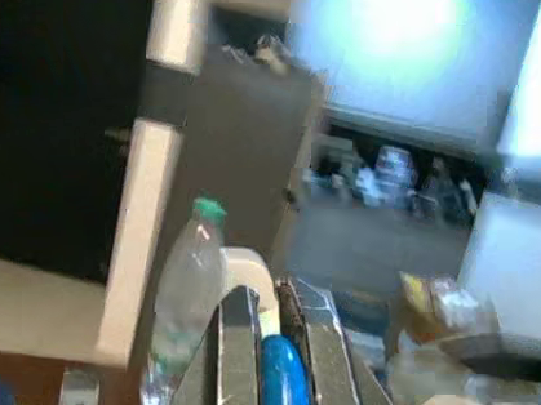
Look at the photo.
The offset in depth of the surface at x=168, y=377 relative to the surface at x=208, y=341 is 511 mm.
The distance from the camera to the surface at x=133, y=382 is 662 mm.
Judging by eye, the surface at x=186, y=299 is 593 mm from the camera.
Of the pair the surface at x=208, y=381 and the surface at x=187, y=256, the one farther out is the surface at x=187, y=256.
Straight-line distance, the surface at x=186, y=299 to the surface at x=168, y=377: 95 mm.
Judging by eye, the surface at x=326, y=391 is 75 mm from the camera.
